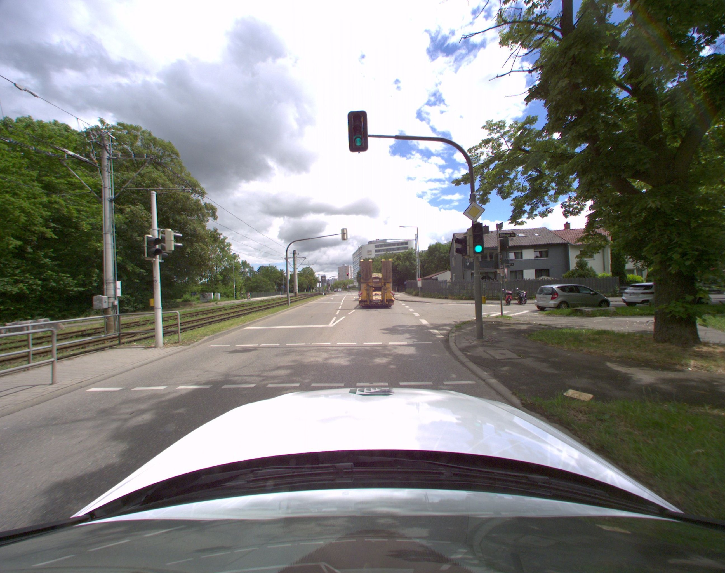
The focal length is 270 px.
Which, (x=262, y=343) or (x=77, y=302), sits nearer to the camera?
(x=262, y=343)

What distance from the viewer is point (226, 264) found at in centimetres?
5173

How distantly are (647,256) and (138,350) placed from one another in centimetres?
1137

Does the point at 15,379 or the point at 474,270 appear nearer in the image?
the point at 15,379

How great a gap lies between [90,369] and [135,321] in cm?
1277

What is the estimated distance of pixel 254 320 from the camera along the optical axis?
1254 cm

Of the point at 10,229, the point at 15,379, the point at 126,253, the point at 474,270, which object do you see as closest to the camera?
the point at 15,379

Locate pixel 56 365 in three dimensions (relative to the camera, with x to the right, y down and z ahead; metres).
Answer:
(-6.28, 1.60, 5.48)

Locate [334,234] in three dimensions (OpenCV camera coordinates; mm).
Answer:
(-2753, -4158, 22913)

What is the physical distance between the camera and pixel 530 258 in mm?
35548

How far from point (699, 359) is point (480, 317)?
8974 millimetres

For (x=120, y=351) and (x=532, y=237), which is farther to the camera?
(x=532, y=237)

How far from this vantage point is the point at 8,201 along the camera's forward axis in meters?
13.7

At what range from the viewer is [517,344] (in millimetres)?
6283

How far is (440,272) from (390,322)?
1589 inches

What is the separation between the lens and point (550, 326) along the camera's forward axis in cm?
908

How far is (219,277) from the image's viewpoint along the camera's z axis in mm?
49048

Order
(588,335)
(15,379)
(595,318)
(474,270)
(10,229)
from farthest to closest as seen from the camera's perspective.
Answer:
(474,270)
(10,229)
(595,318)
(588,335)
(15,379)

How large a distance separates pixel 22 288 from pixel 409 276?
4823 cm

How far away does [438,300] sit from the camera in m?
27.0

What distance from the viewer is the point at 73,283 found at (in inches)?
733

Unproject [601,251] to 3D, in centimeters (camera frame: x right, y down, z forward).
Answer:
(751, -106, 872)

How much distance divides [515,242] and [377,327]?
3275 cm
